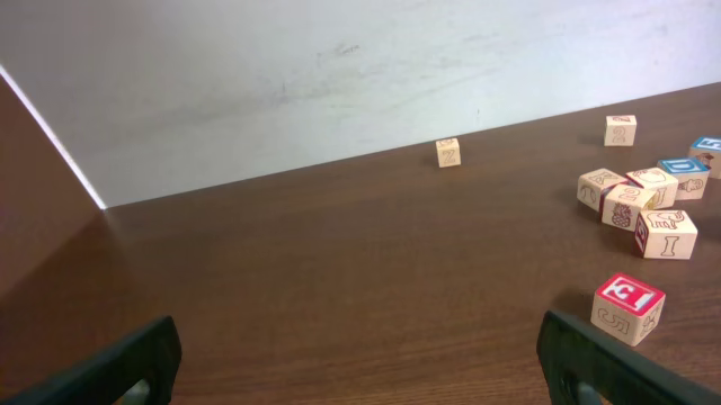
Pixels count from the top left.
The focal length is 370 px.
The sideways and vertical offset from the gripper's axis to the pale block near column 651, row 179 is 27.0 centimetres to the right and 5.6 centimetres down.
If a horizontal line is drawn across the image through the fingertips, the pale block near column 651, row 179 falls above it.
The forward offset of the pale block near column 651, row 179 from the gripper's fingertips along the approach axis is 24.2 centimetres.
